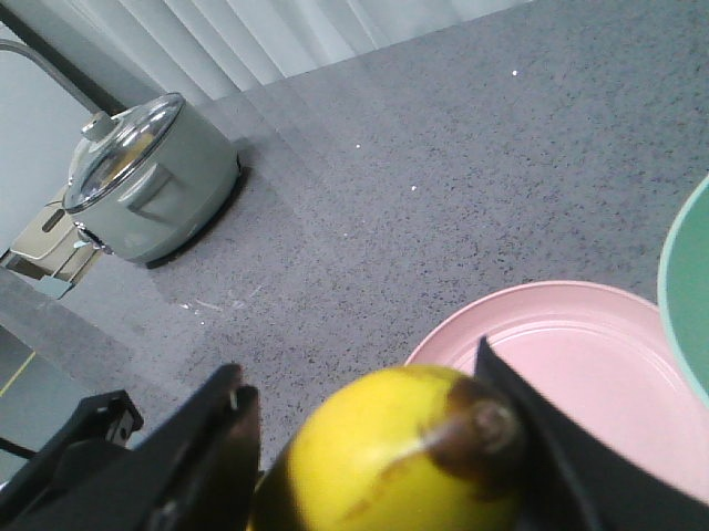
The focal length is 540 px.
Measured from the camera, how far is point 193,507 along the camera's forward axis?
0.078 metres

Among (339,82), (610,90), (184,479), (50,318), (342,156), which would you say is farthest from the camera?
(50,318)

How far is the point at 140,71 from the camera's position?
4.439 ft

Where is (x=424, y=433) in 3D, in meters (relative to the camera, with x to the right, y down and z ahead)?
(0.011, 0.026, 0.080)

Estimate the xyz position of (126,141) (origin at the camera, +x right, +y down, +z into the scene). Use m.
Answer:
(-0.317, -0.158, 0.777)

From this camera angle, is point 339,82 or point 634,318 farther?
point 339,82

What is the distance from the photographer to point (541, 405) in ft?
0.297

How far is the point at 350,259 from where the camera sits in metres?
0.549

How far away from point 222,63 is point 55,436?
1.038 metres

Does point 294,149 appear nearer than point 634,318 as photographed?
No

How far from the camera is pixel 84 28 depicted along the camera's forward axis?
1331mm

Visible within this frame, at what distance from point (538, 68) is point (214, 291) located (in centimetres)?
44.7

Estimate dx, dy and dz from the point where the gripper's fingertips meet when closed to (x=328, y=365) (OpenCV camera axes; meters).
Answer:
(-0.022, 0.065, 0.351)

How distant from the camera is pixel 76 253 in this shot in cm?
111.5

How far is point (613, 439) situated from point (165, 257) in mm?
692

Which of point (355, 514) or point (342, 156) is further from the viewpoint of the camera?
point (342, 156)

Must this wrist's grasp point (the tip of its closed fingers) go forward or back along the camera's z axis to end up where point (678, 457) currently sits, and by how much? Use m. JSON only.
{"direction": "forward", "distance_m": 0.153}

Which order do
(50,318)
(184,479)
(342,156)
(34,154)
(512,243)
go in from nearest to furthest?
(184,479), (512,243), (342,156), (50,318), (34,154)

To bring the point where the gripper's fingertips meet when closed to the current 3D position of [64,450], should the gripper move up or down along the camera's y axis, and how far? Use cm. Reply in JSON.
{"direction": "down", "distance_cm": 3.8}

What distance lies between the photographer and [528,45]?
23.96 inches

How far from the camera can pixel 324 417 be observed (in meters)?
0.095

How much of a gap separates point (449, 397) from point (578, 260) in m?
0.336

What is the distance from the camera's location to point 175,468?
75 millimetres

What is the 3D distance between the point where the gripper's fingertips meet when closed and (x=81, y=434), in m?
0.140

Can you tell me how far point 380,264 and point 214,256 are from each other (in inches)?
12.17

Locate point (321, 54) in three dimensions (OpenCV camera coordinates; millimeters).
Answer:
(-51, -342, 946)

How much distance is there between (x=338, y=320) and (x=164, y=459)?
0.423 m
